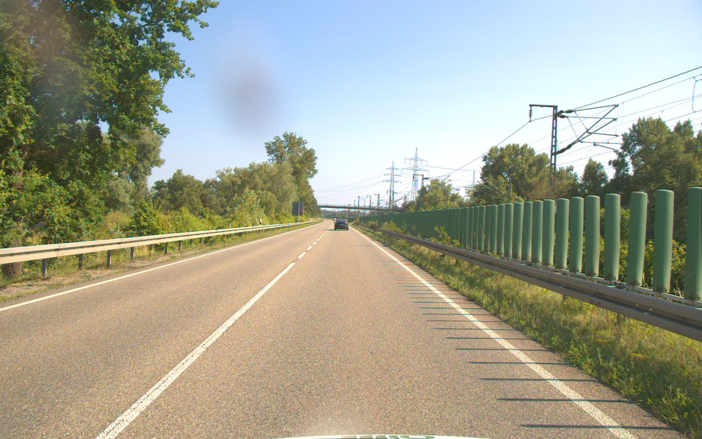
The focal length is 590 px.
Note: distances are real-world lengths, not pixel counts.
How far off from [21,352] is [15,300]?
14.2ft

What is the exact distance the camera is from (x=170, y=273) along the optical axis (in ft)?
51.8

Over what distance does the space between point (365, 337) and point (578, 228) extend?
174 inches

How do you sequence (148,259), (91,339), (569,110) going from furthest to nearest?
(569,110) > (148,259) > (91,339)

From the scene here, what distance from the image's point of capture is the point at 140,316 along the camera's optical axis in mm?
8913

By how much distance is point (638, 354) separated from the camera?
6.33m

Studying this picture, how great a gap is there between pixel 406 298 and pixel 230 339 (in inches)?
193

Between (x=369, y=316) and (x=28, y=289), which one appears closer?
(x=369, y=316)

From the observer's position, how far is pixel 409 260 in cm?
2196

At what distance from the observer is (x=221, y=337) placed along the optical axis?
7.46 meters

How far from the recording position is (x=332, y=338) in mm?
7466

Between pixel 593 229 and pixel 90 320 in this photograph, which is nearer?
pixel 90 320

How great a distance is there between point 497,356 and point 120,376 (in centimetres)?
396

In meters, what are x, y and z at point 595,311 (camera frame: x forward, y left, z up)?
(8.90, -3.60, -1.37)

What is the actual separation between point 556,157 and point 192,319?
2972cm

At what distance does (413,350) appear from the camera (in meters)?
6.79

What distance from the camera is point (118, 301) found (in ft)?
33.9

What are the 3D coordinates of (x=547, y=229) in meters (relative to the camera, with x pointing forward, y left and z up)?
(11.18, -3.62, -0.24)

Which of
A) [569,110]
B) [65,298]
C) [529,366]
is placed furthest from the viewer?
[569,110]

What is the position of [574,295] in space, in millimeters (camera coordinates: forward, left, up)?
(9418, -3478, -1211)

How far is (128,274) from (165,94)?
30.2 ft

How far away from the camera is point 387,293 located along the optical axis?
12.3 metres

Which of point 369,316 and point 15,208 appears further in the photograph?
point 15,208
